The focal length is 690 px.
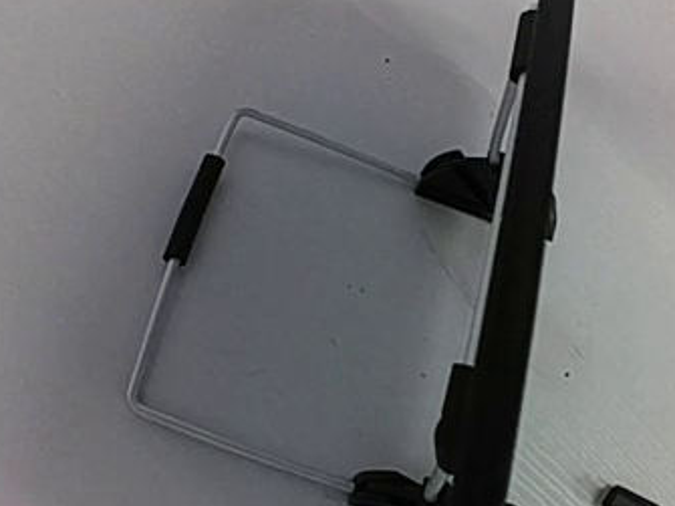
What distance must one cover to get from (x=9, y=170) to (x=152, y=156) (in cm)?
7.0

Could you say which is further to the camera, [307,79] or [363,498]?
[307,79]

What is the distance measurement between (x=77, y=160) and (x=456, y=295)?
0.194 meters

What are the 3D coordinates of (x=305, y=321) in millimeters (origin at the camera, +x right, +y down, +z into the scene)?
(-14, 30, 303)

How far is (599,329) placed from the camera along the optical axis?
1.122 ft

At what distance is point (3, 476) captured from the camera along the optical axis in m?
0.241

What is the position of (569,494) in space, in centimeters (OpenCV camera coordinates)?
(10.8, 11.4, 29.6)

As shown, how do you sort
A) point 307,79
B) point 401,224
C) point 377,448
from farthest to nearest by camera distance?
point 307,79
point 401,224
point 377,448

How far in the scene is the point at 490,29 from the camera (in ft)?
1.393

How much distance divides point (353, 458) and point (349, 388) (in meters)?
0.031

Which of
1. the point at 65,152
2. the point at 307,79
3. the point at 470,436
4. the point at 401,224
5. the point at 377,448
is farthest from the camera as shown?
the point at 307,79

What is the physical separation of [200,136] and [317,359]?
125 mm

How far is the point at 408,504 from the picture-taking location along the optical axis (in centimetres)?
27.2

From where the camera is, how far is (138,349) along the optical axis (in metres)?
0.279

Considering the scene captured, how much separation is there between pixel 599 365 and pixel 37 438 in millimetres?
269

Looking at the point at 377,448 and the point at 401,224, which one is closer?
the point at 377,448

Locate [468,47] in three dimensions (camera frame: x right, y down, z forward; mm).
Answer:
(78, -129, 409)

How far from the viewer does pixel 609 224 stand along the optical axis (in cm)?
37.6

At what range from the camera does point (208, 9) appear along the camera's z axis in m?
0.372

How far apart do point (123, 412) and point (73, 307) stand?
0.165ft

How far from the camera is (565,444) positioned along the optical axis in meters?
0.307

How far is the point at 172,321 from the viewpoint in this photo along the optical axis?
288 millimetres

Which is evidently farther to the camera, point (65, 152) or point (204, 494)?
point (65, 152)
